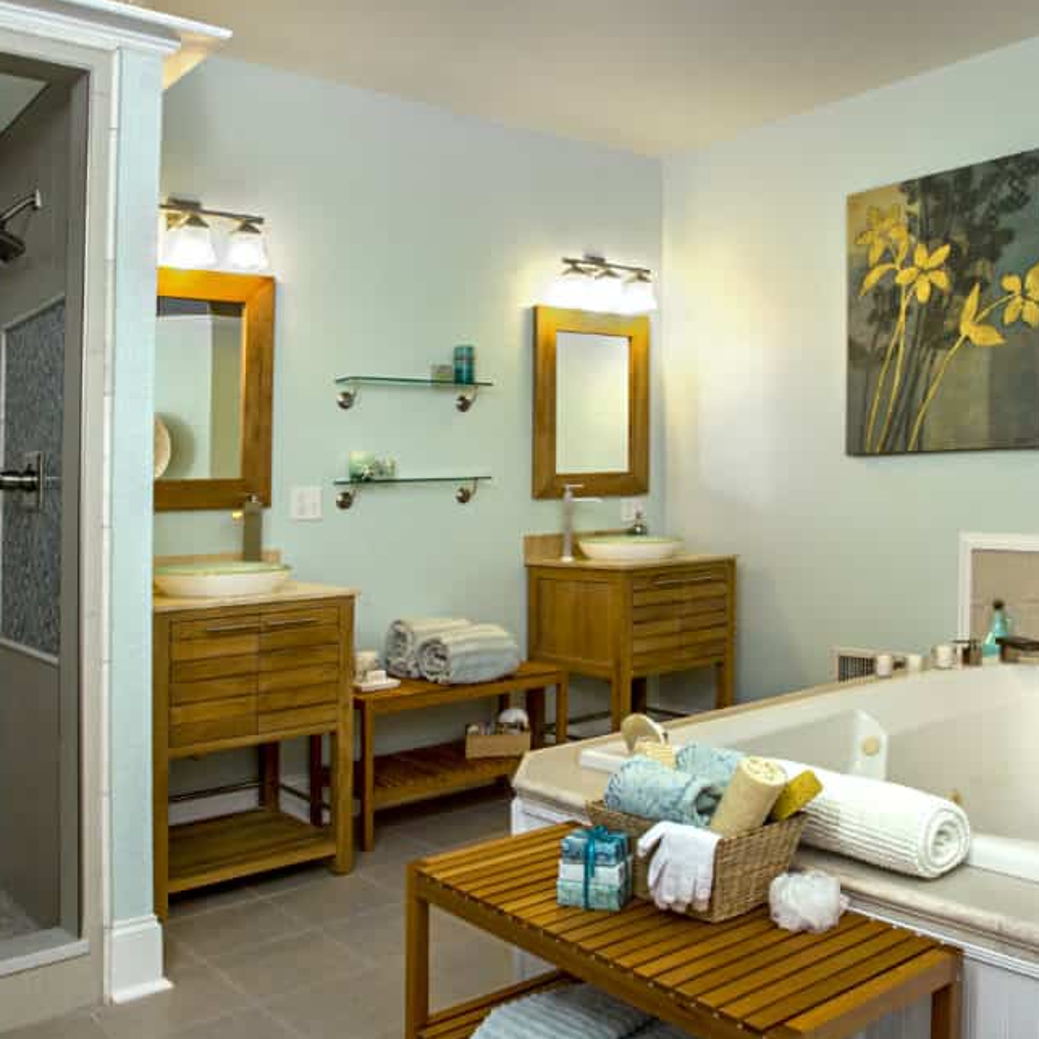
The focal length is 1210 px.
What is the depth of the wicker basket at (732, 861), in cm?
180.1
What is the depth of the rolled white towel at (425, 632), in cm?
406.6
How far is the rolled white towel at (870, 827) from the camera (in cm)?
185.8
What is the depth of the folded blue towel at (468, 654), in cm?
396.3
